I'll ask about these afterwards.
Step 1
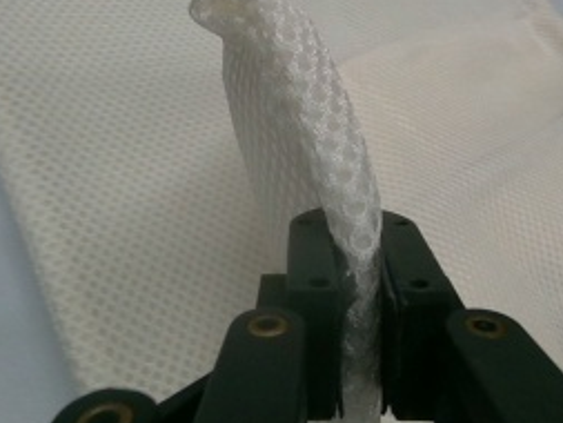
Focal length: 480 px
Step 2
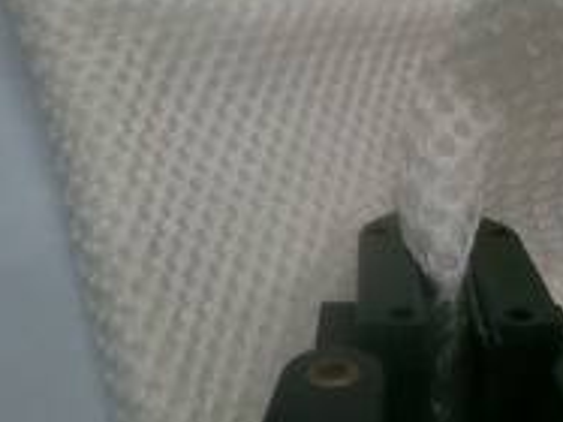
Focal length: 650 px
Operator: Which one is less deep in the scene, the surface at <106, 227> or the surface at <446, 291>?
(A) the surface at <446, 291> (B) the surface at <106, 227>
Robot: A
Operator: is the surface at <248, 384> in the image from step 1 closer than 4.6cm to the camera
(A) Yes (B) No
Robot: B
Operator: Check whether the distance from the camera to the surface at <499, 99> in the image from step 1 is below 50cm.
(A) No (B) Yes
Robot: B
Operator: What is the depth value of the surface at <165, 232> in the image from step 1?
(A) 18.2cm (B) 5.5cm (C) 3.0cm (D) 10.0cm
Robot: A
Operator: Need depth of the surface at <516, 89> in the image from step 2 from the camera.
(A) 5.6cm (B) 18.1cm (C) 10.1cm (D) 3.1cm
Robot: C
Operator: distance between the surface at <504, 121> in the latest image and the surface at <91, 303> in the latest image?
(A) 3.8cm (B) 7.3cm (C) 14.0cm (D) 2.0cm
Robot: B
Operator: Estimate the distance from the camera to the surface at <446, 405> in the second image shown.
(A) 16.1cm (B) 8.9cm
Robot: B
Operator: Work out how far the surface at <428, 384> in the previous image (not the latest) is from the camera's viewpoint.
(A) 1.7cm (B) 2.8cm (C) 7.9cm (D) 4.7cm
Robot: C
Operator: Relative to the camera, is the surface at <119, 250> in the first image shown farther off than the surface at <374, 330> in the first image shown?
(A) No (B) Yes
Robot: B
